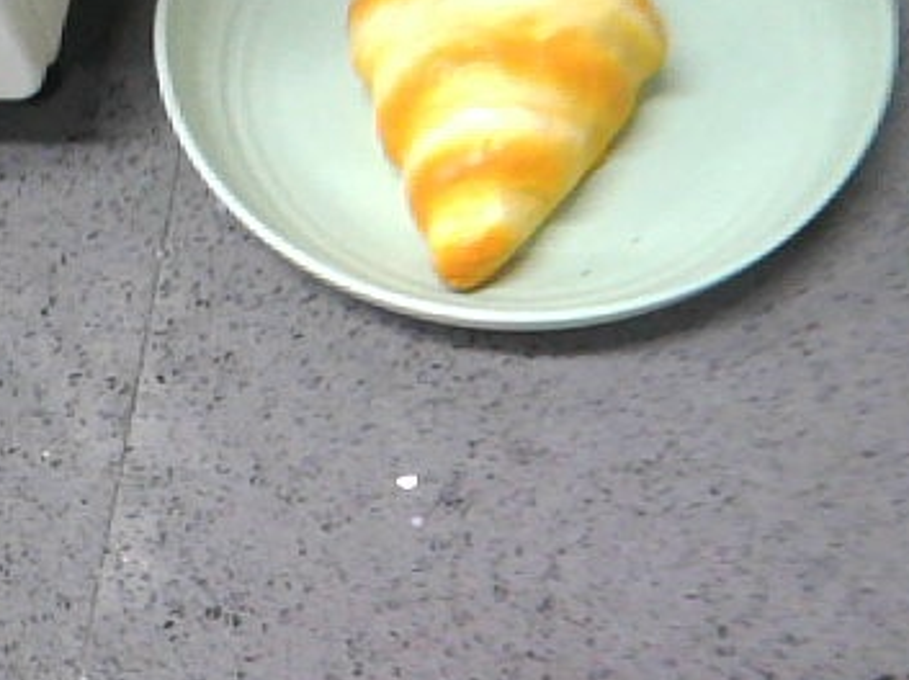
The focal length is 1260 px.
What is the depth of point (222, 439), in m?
0.323
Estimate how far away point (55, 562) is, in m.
0.311
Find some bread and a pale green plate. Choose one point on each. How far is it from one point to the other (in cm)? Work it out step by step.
Bread: at (508, 29), depth ≈ 31.3 cm
Pale green plate: at (758, 119), depth ≈ 34.8 cm
Gap in the image plane ≈ 7.1 cm
Depth gap = 34.8 - 31.3 = 3.5 cm
Straight-line distance = sqrt(gap in the image plane^2 + depth gap^2) = sqrt(7.1^2 + 3.5^2) = 7.9 cm
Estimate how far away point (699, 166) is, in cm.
34.5
